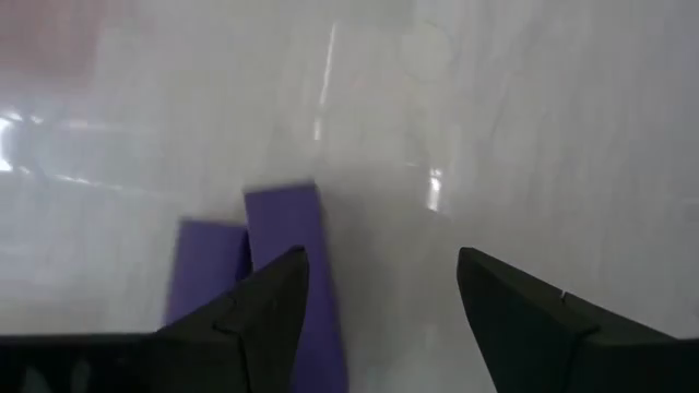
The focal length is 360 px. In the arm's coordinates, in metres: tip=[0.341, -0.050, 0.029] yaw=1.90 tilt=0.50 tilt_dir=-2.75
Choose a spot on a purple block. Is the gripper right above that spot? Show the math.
Purple block: at (285, 219)
Spot straight below the gripper: (382, 259)
Offset right in the image ≈ -0.034 m
Offset up in the image ≈ 0.014 m
Image right, in the arm's axes = (cos(yaw), sin(yaw)) = (cos(1.90), sin(1.90)) = (-0.323, 0.946)
Image up, in the arm's axes = (-sin(yaw), cos(yaw)) = (-0.946, -0.323)
Move = offset right × image right + offset up × image up = -0.034 × (-0.323, 0.946) + 0.014 × (-0.946, -0.323) = (-0.002, -0.037) m
Target = tip + move = (0.341, -0.050) + (-0.002, -0.037) = (0.339, -0.087) m
Length of the move = √((-0.002)² + (-0.037)²) = 0.037 m
Lined up (within 0.02 m)? 0.037 ≥ 0.02, so no
